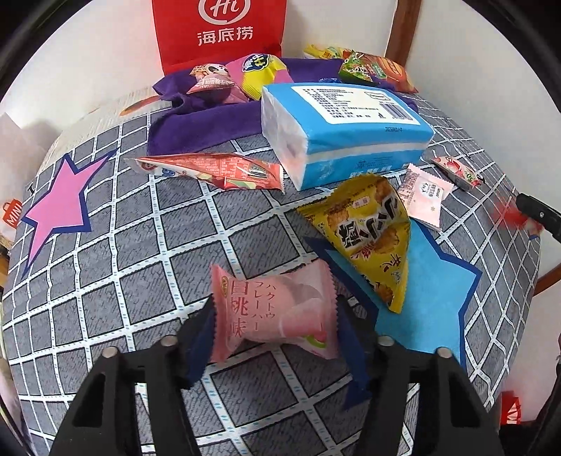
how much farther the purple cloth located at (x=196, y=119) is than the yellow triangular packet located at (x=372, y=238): 2.0 inches
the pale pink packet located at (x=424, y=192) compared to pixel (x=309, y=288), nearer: Pixel (x=309, y=288)
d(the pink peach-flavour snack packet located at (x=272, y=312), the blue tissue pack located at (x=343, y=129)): 4.8 inches
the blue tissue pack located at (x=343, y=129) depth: 4.9 inches
